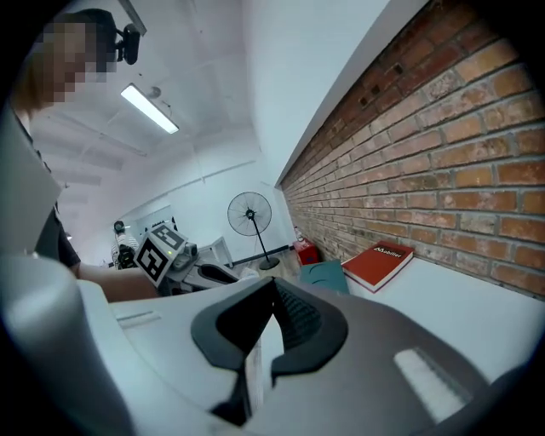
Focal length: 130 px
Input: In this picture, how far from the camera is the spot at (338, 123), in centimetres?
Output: 53.7 centimetres
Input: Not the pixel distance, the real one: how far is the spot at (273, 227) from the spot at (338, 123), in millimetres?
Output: 2455 millimetres
